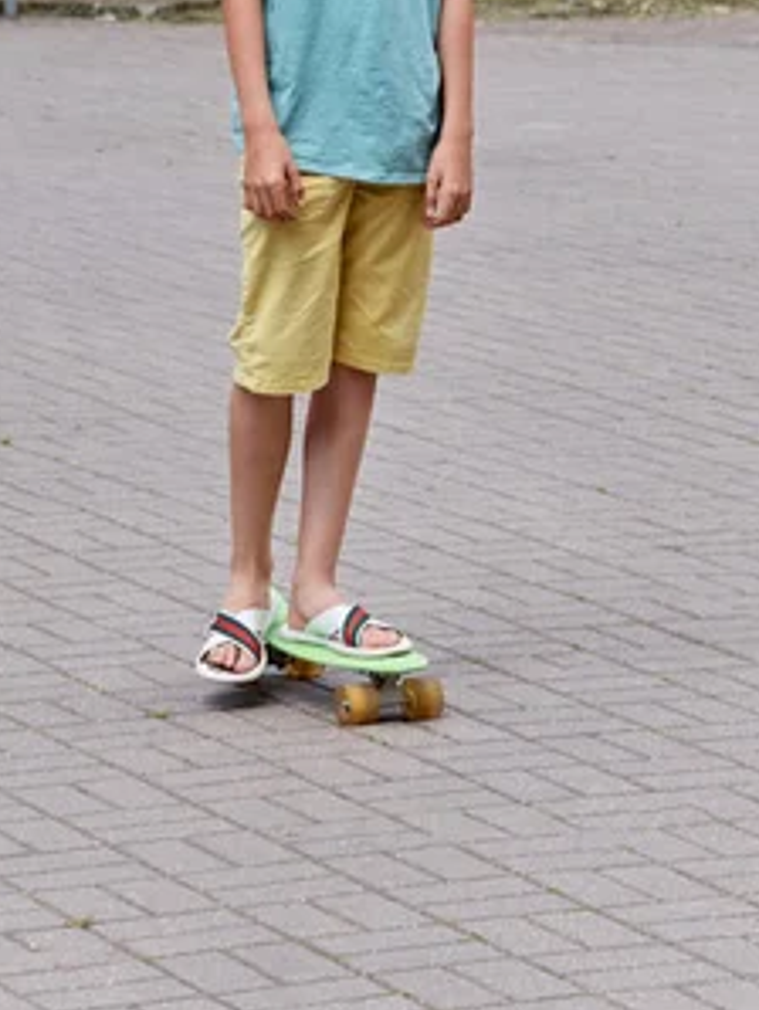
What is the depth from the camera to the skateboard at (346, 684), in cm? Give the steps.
Edge pixels: (270, 667), (444, 695)
True size across the view ≈ 25.3 cm
Apparent size = √((444 - 270)² + (695 - 667)²) = 176 px
Focal length ≈ 4270 px
Distance = focal length × true size / apparent size = 4270 × 25.3 / 176 = 613.8 cm
